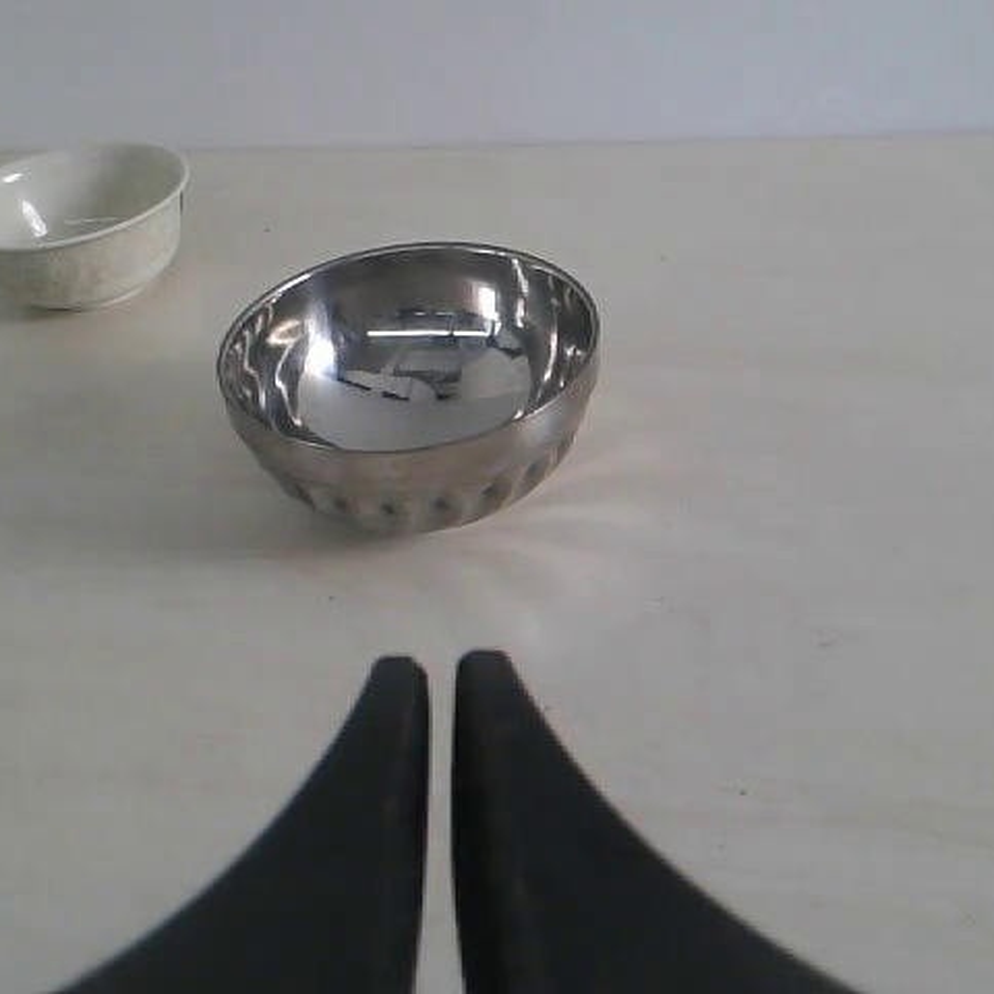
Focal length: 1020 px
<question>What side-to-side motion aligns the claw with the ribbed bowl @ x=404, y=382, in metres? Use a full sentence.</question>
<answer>The off-center distance of the ribbed bowl @ x=404, y=382 from the gripper centerline is 0.011 m to the left.</answer>
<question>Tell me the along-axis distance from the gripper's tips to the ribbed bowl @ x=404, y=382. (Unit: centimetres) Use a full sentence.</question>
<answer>Along the gripper's pointing direction, the ribbed bowl @ x=404, y=382 lies ahead of the fingertips by 26.8 cm.</answer>
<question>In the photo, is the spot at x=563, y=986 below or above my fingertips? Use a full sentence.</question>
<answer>The spot at x=563, y=986 appears below the fingertips in the photo.</answer>
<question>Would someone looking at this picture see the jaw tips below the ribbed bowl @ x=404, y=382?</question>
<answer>Yes.</answer>
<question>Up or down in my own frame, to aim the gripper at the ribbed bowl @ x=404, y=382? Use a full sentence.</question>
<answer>For pointing at the ribbed bowl @ x=404, y=382, the required vertical shift in the tool frame is down.</answer>
